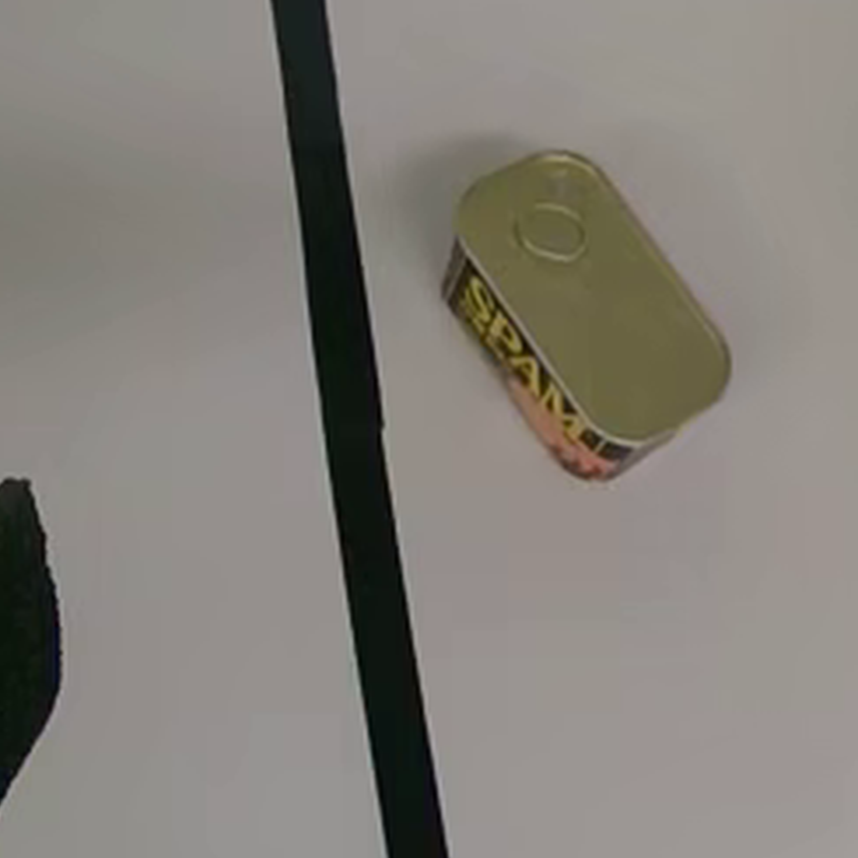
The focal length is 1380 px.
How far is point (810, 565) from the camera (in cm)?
47.5
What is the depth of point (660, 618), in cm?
45.4
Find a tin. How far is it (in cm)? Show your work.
Location: (604, 313)
Endpoints: (480, 175), (667, 438)
Span in the image = √((667 − 480)² + (438 − 175)²) = 323 px
Actual span ≈ 10.3 cm
Depth = focal length × actual span / span in the image = 1380 × 10.3 / 323 = 44.0 cm
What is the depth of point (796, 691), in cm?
45.8
